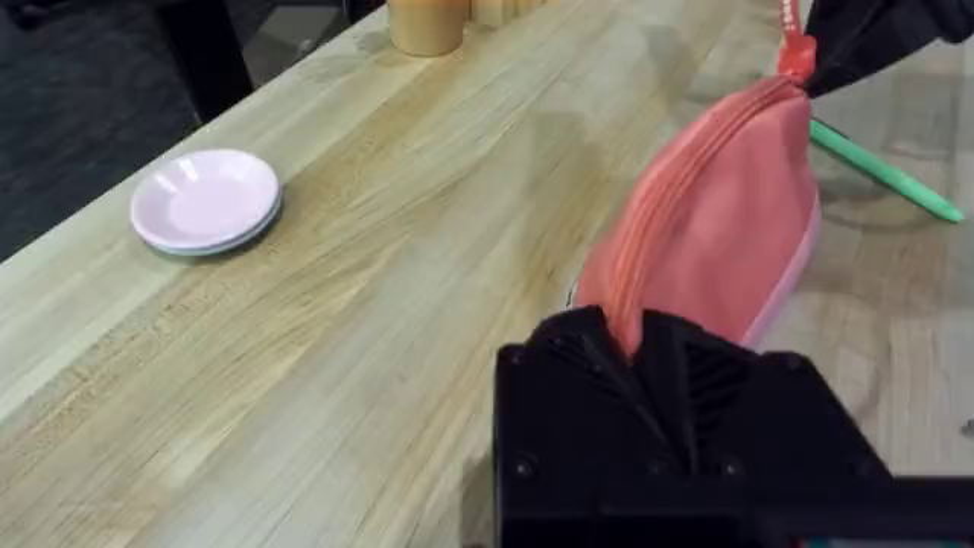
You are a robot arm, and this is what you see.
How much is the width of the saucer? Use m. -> 0.082 m
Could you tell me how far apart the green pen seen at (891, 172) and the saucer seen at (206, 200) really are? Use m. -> 0.425 m
